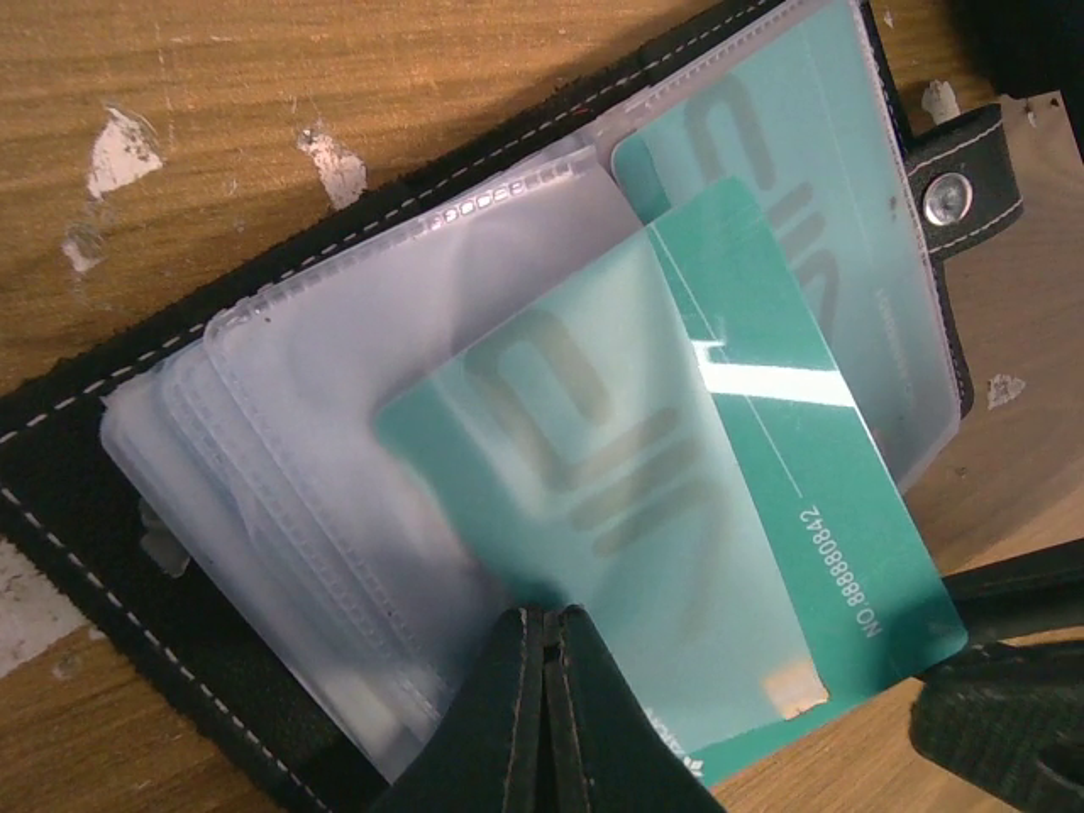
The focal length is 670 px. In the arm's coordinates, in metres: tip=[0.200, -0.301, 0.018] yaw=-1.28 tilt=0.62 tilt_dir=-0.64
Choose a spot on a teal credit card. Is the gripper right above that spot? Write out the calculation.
Teal credit card: at (649, 449)
Where the gripper would land: (511, 627)
Offset right in the picture ≈ 0.010 m
Offset up in the picture ≈ 0.030 m
Picture right, in the arm's axes = (cos(yaw), sin(yaw)) = (cos(-1.28), sin(-1.28)) = (0.287, -0.958)
Picture up, in the arm's axes = (-sin(yaw), cos(yaw)) = (0.958, 0.287)
Move = offset right × picture right + offset up × picture up = 0.010 × (0.287, -0.958) + 0.030 × (0.958, 0.287) = (0.032, -0.001) m
New position = tip + move = (0.200, -0.301) + (0.032, -0.001) = (0.232, -0.302) m
Distance to move = √(0.032² + (-0.001)²) = 0.032 m
Lined up (within 0.02 m)? 0.032 ≥ 0.02, so no
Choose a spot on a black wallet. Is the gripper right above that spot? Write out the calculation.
Black wallet: at (70, 508)
Where the gripper would land: (511, 627)
Offset right in the picture ≈ -0.056 m
Offset up in the picture ≈ 0.027 m
Picture right, in the arm's axes = (cos(yaw), sin(yaw)) = (cos(-1.28), sin(-1.28)) = (0.287, -0.958)
Picture up, in the arm's axes = (-sin(yaw), cos(yaw)) = (0.958, 0.287)
Move = offset right × picture right + offset up × picture up = -0.056 × (0.287, -0.958) + 0.027 × (0.958, 0.287) = (0.010, 0.061) m
New position = tip + move = (0.200, -0.301) + (0.010, 0.061) = (0.210, -0.240) m
Distance to move = √(0.010² + 0.061²) = 0.062 m
Lined up (within 0.02 m)? 0.062 ≥ 0.02, so no
